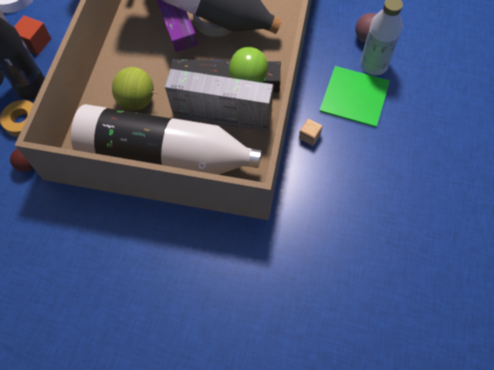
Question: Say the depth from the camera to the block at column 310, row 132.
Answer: 89.9 cm

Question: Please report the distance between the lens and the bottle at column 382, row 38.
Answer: 89.8 cm

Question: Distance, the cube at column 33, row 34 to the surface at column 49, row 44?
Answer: 5.0 cm

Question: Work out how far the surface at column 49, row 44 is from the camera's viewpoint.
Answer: 103.2 cm

